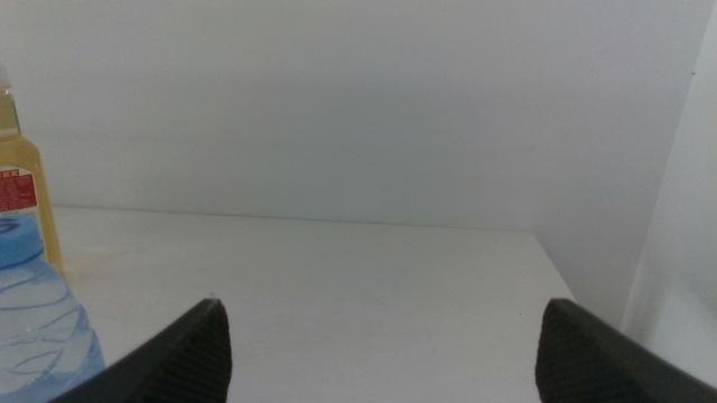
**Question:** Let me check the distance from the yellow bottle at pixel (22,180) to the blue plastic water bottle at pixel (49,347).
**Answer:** 228 mm

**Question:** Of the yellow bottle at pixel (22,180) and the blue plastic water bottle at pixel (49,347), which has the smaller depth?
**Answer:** The blue plastic water bottle

